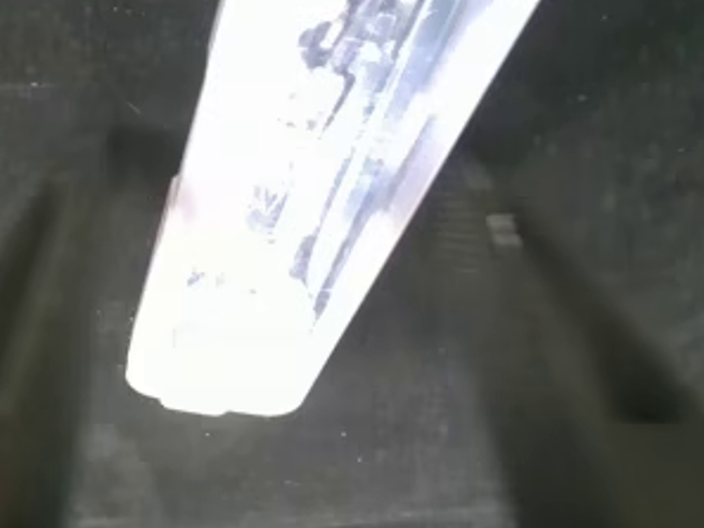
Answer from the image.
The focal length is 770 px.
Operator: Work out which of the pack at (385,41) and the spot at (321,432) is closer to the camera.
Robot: pack at (385,41)
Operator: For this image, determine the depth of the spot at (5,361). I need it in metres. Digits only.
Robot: 0.077
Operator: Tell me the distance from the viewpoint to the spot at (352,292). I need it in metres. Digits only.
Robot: 0.128
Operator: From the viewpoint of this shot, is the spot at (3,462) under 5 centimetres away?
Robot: nope
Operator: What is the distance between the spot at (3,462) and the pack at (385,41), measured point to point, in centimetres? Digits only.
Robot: 6.5
